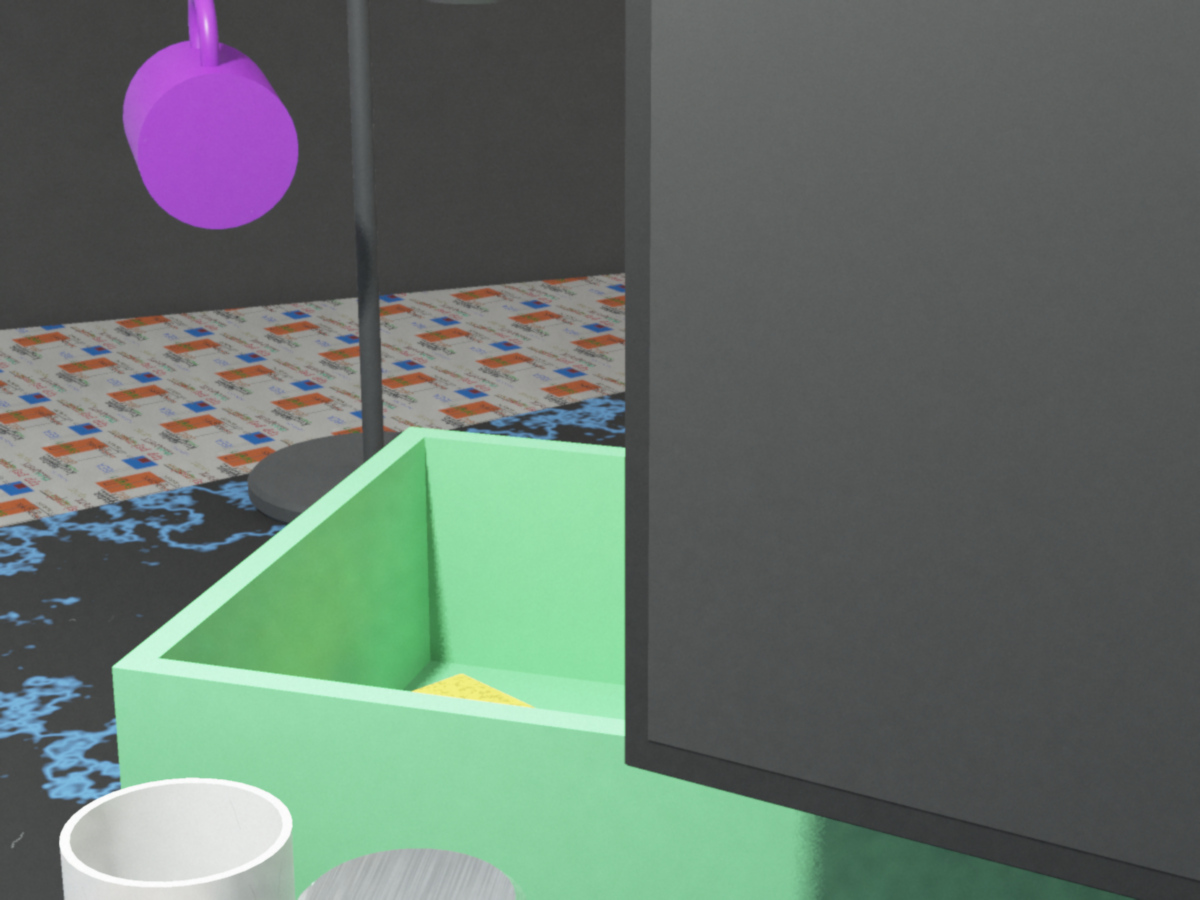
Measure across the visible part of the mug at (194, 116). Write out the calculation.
True size ≈ 10.5 cm
Edges: (153, 56), (262, 214)
Size in the image = √((262 - 153)² + (214 - 56)²) = 192 px
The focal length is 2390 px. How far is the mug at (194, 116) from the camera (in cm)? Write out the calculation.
Distance from the camera = focal length × true size / size in the image = 2390 × 10.5 / 192 = 130.7 cm
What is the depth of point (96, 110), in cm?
390.8
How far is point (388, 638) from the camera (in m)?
1.128
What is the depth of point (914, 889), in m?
0.820
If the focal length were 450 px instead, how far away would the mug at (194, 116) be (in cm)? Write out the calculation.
Distance from the camera = focal length × true size / size in the image = 450 × 10.5 / 192 = 24.6 cm
